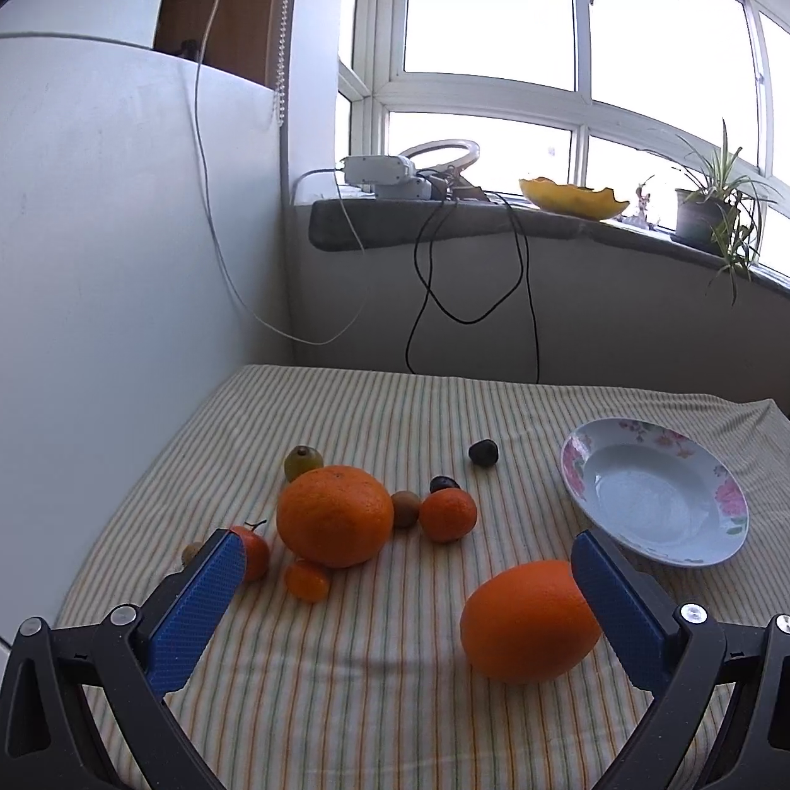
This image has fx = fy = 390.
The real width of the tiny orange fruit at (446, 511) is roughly 0.037 m.
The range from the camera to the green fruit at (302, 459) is 0.293 m.
